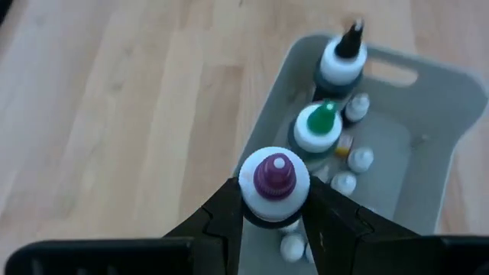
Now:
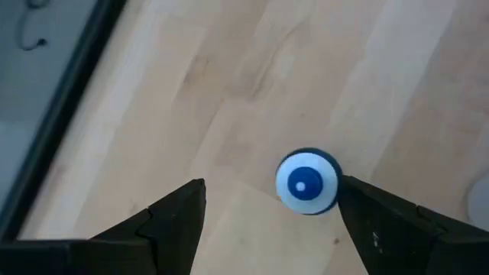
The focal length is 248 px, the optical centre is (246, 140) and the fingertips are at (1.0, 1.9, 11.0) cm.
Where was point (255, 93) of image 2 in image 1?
[66, 211]
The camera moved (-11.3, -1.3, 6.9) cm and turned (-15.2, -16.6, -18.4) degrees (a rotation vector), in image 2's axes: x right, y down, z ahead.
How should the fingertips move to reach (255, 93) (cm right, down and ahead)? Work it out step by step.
Same point in image 1: (66, 211)
Lens distortion: small
Corrected for the turn = (66, 211) rotated by (15.2, 16.6, 18.4) degrees = (158, 99)
Disparity in x = 158 - 255 = -97 px
Pixels from centre = 158 - 246 = -88 px
Depth = (focal length * move right - pixels from centre * move ahead) / disparity = (248 * (-11.3) - (-88) * 6.9) / (-97) = (-2802.4 - (-607.2)) / (-97) = -2195.2 / (-97) = 22.6 cm
Right of the camera = (x - centre x) * depth / focal length = (255 - 246) * 22.6 / 248 = 0.8 cm
Down from the camera = (y - centre y) * depth / focal length = (93 - 140) * 22.6 / 248 = -4.3 cm
From the fingertips = (right, down, depth) - fingertips = (0.8, -4.3, 22.6) - (1.0, 1.9, 11.0) = (-0.2, -6.2, 11.6) cm
Between the fingers? no
